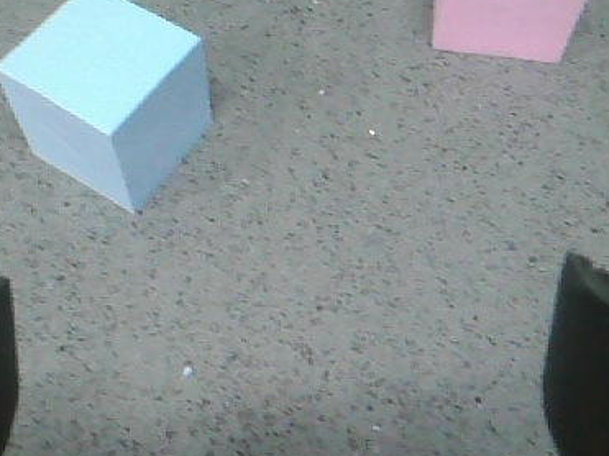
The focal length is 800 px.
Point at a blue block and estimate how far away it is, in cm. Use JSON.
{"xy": [104, 86], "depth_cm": 31.5}
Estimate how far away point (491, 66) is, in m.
0.400
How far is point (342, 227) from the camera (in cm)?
34.8
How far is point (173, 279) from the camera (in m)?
0.334
